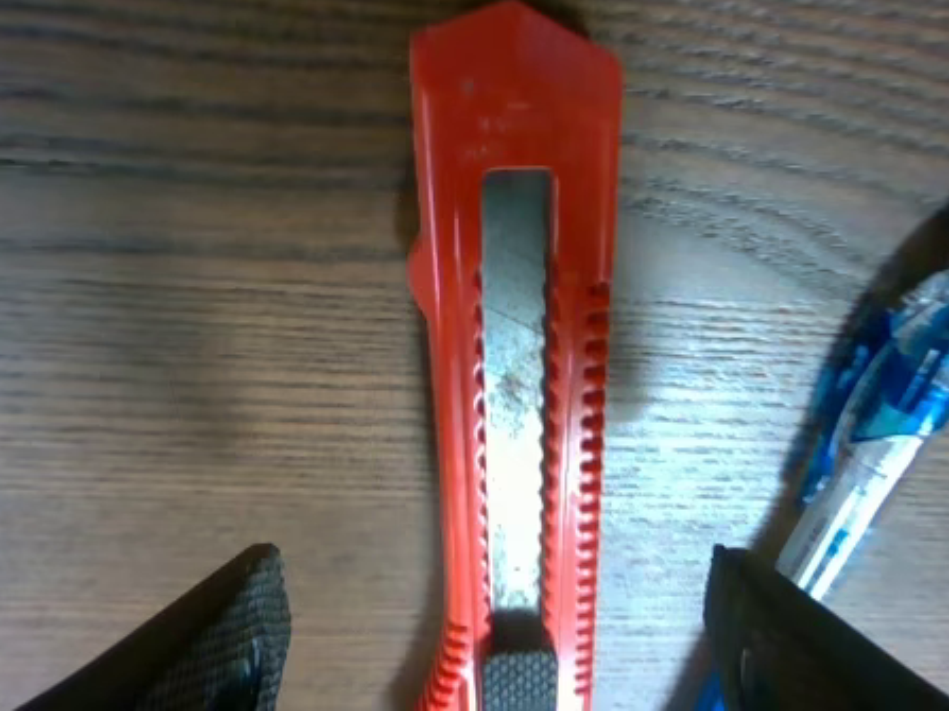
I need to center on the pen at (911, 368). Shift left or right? right
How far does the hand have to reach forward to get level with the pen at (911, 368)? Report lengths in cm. about 1.9 cm
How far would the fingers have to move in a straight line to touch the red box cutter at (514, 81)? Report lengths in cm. about 6.5 cm
